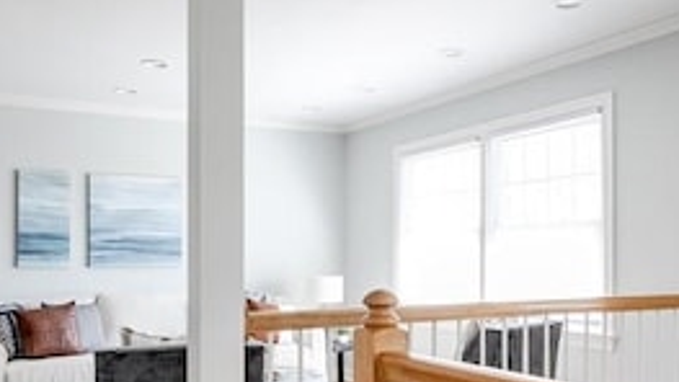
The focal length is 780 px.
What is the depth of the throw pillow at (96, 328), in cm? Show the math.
Endpoints: (88, 300), (98, 350)
Real size ≈ 37.1 cm
Size in pixels = √((98 − 88)² + (350 − 300)²) = 51 px
Distance from the camera = focal length × real size ÷ size in pixels = 780 × 37.1 ÷ 51 = 567.4 cm
